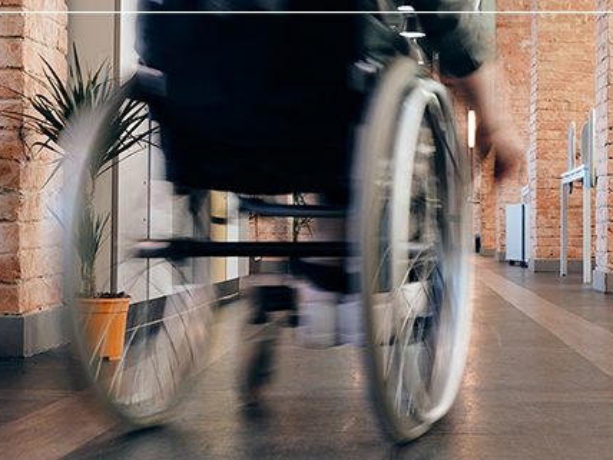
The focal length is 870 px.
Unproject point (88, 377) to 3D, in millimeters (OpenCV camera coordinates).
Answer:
(-355, 240, 1431)

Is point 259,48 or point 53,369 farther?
point 53,369

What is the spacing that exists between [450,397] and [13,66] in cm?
164

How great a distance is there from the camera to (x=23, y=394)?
186 centimetres

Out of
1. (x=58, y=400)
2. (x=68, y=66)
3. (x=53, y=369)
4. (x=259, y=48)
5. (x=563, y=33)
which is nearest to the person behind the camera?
(x=259, y=48)

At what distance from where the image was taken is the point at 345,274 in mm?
1474

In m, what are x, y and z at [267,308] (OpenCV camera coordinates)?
(-0.07, 0.14, 1.57)

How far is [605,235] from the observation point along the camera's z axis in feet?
16.9

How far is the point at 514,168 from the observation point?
1.46 meters

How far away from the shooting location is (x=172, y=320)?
185 centimetres

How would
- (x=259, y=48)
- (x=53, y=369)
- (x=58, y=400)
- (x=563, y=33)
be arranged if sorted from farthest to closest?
(x=563, y=33), (x=53, y=369), (x=58, y=400), (x=259, y=48)

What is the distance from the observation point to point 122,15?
2.80 m

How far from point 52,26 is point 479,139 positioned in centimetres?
172

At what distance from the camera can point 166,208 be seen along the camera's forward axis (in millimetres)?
1741

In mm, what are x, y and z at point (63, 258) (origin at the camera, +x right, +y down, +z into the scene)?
(-383, 45, 1396)

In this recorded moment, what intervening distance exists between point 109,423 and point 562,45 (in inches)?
270

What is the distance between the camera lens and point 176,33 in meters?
1.43

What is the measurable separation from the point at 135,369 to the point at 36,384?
1.52ft

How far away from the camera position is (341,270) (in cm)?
151

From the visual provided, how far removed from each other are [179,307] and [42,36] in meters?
1.22

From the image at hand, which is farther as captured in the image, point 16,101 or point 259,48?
point 16,101

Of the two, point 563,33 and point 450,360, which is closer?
point 450,360

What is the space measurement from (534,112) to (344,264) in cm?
693
